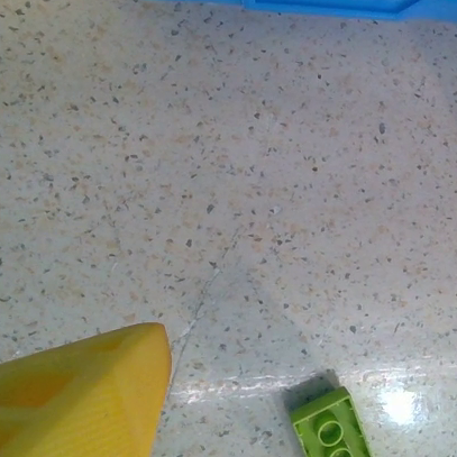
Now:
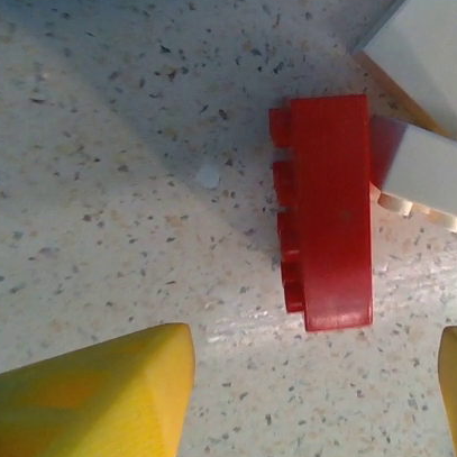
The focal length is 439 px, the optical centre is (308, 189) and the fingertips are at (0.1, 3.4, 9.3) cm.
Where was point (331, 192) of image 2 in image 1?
out of view
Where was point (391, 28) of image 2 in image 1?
out of view
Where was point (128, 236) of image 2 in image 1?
[436, 183]
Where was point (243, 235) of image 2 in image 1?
out of view
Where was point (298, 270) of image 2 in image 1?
out of view
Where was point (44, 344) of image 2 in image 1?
[370, 241]
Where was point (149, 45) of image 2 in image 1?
out of view
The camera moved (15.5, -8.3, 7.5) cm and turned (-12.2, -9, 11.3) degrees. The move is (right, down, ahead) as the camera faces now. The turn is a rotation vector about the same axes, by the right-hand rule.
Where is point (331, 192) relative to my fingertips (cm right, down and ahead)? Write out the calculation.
In image 1: out of view, so can't triangulate
Depth by eye ≈ 11.2 cm
Right of the camera = (x − centre x) × depth / focal length = (331 − 308) × 11.2 / 439 = 0.6 cm
Down from the camera = (y − centre y) × depth / focal length = (192 − 189) × 11.2 / 439 = 0.1 cm
Offset = (right, down, depth) − fingertips = (0.6, 0.1, 11.2) − (0.1, 3.4, 9.3) = (0.5, -3.3, 1.9) cm
Between the fingers? no
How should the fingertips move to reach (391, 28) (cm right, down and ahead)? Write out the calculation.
In image 1: out of view, so can't triangulate
Depth by eye ≈ 12.0 cm
Right of the camera = (x − centre x) × depth / focal length = (391 − 308) × 12.0 / 439 = 2.3 cm
Down from the camera = (y − centre y) × depth / focal length = (28 − 189) × 12.0 / 439 = -4.4 cm
Offset = (right, down, depth) − fingertips = (2.3, -4.4, 12.0) − (0.1, 3.4, 9.3) = (2.2, -7.8, 2.7) cm
Between the fingers? no
